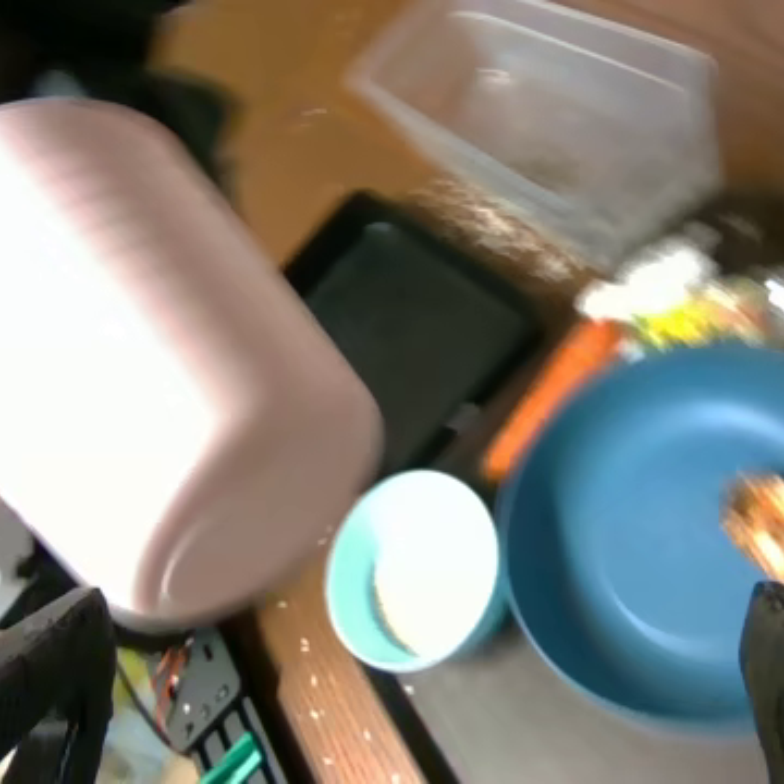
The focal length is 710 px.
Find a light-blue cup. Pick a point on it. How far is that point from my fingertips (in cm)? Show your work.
Where the fingertips would meet: pixel (431, 648), depth ~ 9.5 cm
Light-blue cup: pixel (423, 508), depth ~ 46.4 cm
Ahead = object depth - fingertip depth = 46.4 - 9.5 = 36.9 cm
Right of the fingertips ~ -0.6 cm
Down from the fingertips ~ 4.4 cm
Total distance = sqrt(ahead**2 + right**2 + down**2) = sqrt(36.9**2 + (-0.6)**2 + 4.4**2) = 37.2 cm
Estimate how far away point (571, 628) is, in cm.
38.9
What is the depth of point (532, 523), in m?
0.418
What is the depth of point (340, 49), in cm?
87.9
